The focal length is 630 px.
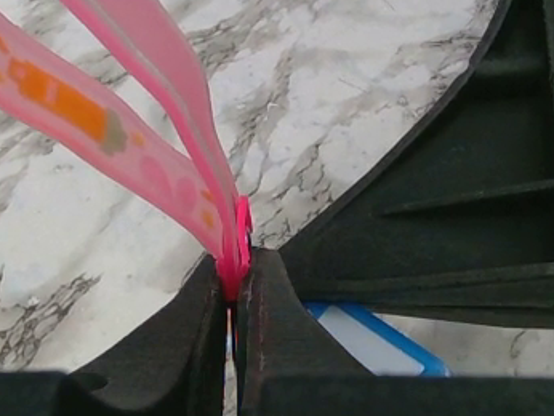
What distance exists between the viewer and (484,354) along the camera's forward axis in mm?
307

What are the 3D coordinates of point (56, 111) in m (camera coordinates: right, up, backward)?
(-0.033, 0.015, -0.094)

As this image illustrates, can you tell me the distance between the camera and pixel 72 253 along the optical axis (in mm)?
354

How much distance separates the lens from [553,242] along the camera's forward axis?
0.150m

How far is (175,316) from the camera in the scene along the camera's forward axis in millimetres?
100

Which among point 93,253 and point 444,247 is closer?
point 444,247

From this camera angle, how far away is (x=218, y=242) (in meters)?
0.114

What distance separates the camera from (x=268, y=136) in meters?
0.388

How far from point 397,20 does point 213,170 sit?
35.8 centimetres

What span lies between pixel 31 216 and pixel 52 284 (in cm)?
4.9

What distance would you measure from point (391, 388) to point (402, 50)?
40.9 centimetres

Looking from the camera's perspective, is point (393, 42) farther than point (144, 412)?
Yes

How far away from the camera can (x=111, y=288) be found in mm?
341

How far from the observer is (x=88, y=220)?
1.197 ft

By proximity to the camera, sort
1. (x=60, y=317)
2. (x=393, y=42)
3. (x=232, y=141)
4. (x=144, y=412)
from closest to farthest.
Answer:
(x=144, y=412)
(x=60, y=317)
(x=232, y=141)
(x=393, y=42)

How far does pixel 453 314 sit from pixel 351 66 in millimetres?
270

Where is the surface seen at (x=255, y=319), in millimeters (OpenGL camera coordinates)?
(-3, -17, -98)

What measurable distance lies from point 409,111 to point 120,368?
33.7cm

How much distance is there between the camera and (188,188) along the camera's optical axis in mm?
110

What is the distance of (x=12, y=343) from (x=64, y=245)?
0.060m

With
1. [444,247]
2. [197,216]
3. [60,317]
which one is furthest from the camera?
[60,317]

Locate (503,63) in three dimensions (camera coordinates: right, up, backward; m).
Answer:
(0.060, 0.039, -0.166)

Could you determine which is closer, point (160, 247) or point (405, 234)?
point (405, 234)
